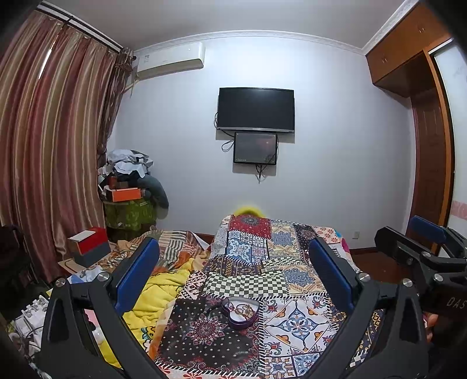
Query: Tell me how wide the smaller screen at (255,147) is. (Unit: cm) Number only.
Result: 40.7
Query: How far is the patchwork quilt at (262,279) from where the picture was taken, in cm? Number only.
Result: 52.9
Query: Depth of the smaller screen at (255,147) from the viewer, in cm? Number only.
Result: 160.2
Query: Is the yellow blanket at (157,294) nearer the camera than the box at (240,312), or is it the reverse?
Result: box
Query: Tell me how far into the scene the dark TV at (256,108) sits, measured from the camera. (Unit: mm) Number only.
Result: 1559
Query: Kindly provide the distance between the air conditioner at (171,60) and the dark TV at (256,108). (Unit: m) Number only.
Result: 1.125
